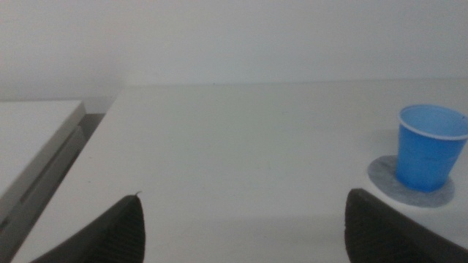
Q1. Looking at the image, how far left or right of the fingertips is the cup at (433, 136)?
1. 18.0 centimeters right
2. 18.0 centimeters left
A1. 1

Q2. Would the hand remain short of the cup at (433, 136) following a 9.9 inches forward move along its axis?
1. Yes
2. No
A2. 2

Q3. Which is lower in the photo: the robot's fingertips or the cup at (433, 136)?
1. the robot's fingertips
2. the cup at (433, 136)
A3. 1

